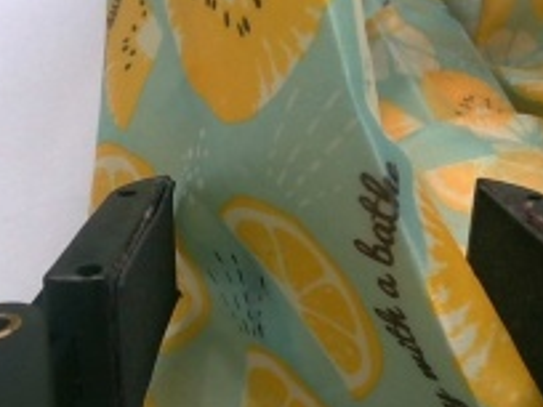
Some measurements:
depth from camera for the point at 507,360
About 7.5 centimeters from the camera.
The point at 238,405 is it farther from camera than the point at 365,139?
yes
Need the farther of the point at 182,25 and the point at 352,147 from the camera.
It's the point at 182,25.
